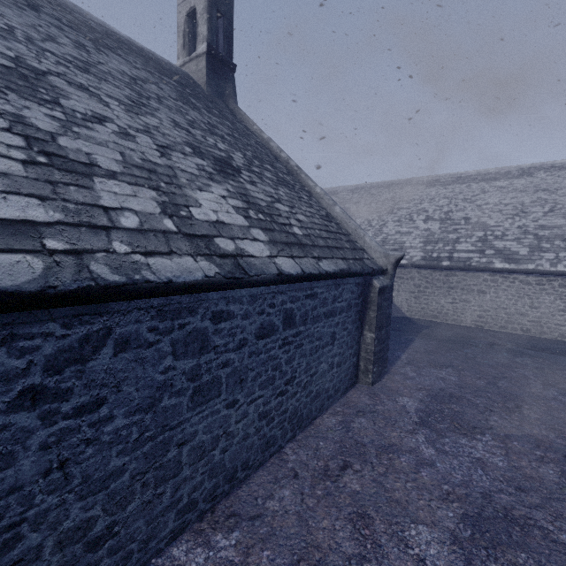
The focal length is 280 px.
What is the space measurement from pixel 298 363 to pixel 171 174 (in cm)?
351

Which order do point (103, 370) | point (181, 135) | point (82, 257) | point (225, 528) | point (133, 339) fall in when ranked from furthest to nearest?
1. point (181, 135)
2. point (225, 528)
3. point (133, 339)
4. point (103, 370)
5. point (82, 257)

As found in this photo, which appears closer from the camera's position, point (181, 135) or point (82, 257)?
point (82, 257)

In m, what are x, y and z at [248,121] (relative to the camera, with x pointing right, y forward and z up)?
(-1.17, 9.48, 5.41)

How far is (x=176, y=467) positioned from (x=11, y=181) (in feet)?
10.1

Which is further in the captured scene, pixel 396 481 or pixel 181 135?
pixel 181 135

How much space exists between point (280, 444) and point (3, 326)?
401 cm

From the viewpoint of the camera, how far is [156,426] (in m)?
2.79

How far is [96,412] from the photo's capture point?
92.4 inches

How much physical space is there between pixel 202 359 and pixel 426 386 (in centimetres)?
618

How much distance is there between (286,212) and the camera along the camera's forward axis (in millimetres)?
5797

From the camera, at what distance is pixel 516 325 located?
501 inches

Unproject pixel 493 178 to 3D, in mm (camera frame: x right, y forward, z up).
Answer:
(13194, 17703, 6556)

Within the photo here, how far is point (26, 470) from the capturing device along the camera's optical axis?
201 cm

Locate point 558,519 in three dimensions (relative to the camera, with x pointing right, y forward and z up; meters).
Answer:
(3.43, 3.53, -2.95)

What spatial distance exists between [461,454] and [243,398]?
3.79m

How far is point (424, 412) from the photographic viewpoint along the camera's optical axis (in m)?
5.87

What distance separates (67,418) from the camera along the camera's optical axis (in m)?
2.18

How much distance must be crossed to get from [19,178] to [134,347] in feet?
5.57

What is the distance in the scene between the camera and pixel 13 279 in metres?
1.77

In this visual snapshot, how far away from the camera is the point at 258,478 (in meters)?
4.00

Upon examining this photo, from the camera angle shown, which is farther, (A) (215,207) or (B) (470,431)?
(B) (470,431)

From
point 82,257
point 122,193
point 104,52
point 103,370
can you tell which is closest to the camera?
point 82,257
